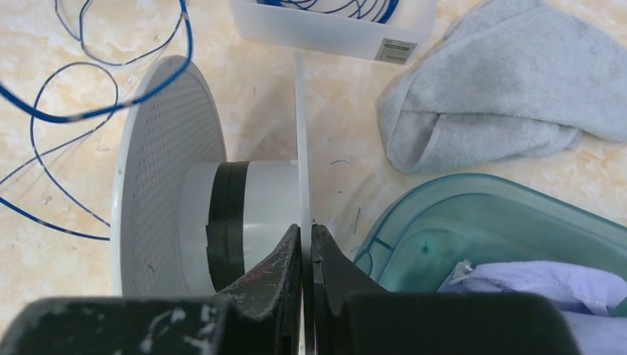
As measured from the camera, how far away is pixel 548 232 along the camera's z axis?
25.9 cm

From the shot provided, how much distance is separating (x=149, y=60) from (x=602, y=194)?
0.452 meters

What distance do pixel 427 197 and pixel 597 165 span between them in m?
0.223

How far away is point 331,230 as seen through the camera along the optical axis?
31.6 cm

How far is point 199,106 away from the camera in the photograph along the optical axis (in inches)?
7.82

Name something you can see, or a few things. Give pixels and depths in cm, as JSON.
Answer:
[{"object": "white box", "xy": [331, 29], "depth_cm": 30.1}, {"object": "grey towel", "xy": [510, 90], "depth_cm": 29.3}]

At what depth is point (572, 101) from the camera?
0.990 feet

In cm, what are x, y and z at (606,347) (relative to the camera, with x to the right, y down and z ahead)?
(20.5, 11.9, 23.9)

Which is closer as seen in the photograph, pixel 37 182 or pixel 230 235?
pixel 230 235

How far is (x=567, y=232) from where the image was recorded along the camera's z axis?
9.77 inches

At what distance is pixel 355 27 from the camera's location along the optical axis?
29.2cm

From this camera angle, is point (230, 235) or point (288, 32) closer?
point (230, 235)

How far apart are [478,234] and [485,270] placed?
4.3cm

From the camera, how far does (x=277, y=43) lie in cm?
33.7

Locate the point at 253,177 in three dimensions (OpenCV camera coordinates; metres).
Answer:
(-0.032, 0.000, 0.188)

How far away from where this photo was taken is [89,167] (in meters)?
0.315

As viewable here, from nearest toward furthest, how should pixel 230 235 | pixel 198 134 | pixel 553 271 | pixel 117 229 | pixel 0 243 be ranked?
pixel 117 229
pixel 230 235
pixel 198 134
pixel 553 271
pixel 0 243

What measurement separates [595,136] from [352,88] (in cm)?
24.6
